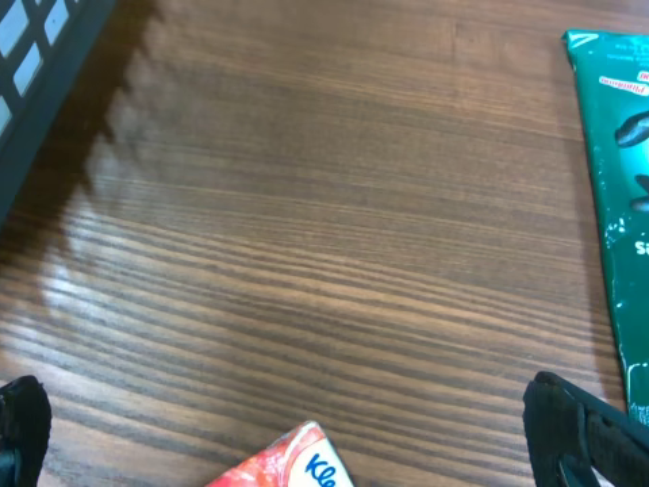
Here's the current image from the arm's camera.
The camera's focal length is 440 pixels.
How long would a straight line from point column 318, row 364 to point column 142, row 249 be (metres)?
Around 0.107 metres
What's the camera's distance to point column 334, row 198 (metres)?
Around 0.252 metres
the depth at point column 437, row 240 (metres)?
Around 0.249 metres
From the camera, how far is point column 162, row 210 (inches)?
Around 9.2 inches
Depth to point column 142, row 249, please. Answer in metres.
Around 0.221 metres
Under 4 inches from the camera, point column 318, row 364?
Nope
